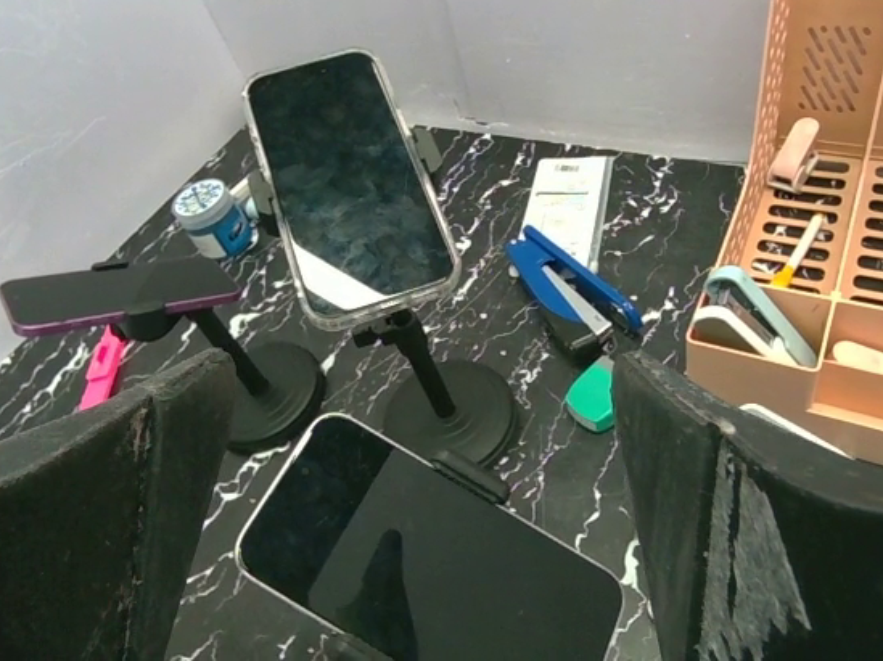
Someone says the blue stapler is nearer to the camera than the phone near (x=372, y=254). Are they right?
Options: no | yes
no
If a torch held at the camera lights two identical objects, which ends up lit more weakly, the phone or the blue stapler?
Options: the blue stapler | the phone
the blue stapler
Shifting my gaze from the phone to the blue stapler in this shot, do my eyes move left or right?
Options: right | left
right
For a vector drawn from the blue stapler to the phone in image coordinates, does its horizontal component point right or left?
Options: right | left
left
